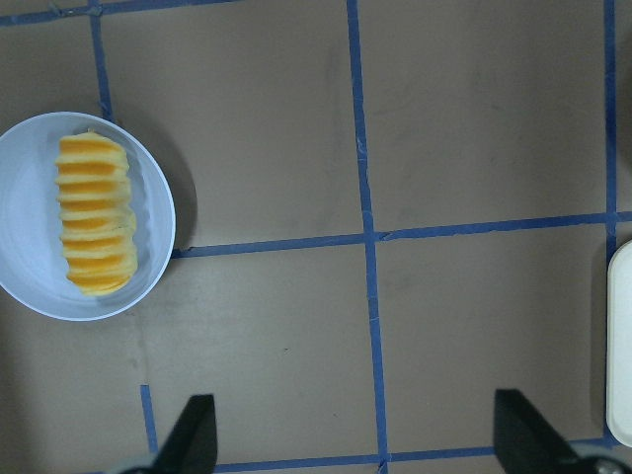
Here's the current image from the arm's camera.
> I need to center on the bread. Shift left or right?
left
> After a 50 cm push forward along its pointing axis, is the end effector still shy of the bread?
no
